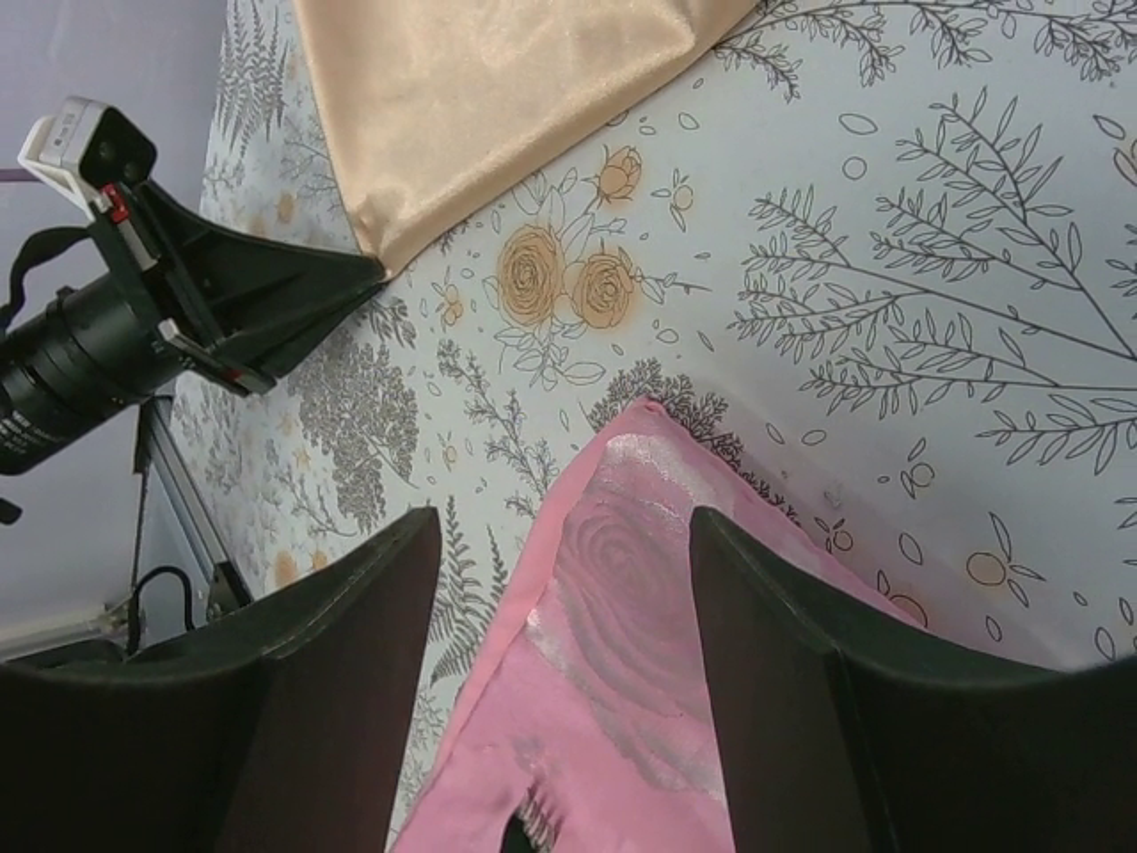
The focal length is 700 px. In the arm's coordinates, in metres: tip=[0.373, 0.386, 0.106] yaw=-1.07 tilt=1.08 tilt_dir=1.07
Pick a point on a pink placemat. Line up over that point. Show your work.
Pink placemat: at (658, 589)
Where the gripper would land: (766, 491)
Offset right in the picture ≈ -0.023 m
Offset up in the picture ≈ -0.030 m
Picture right, in the arm's axes = (cos(yaw), sin(yaw)) = (cos(-1.07), sin(-1.07)) = (0.480, -0.877)
Picture up, in the arm's axes = (-sin(yaw), cos(yaw)) = (0.877, 0.480)
Move = offset right × picture right + offset up × picture up = -0.023 × (0.480, -0.877) + (-0.030) × (0.877, 0.480) = (-0.037, 0.006) m
Target = tip + move = (0.373, 0.386) + (-0.037, 0.006) = (0.336, 0.392) m
Distance to move = √((-0.037)² + 0.006²) = 0.037 m
Lined up to begin with (within 0.02 m)? 0.037 ≥ 0.02, so no
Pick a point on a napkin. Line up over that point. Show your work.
Napkin: at (482, 87)
Where the gripper would land: (766, 491)
Offset right in the picture ≈ -0.122 m
Offset up in the picture ≈ 0.156 m
Picture right, in the arm's axes = (cos(yaw), sin(yaw)) = (cos(-1.07), sin(-1.07)) = (0.480, -0.877)
Picture up, in the arm's axes = (-sin(yaw), cos(yaw)) = (0.877, 0.480)
Move = offset right × picture right + offset up × picture up = -0.122 × (0.480, -0.877) + 0.156 × (0.877, 0.480) = (0.078, 0.182) m
Target = tip + move = (0.373, 0.386) + (0.078, 0.182) = (0.451, 0.568) m
Distance to move = √(0.078² + 0.182²) = 0.198 m
Lined up to begin with (within 0.02 m)? 0.198 ≥ 0.02, so no
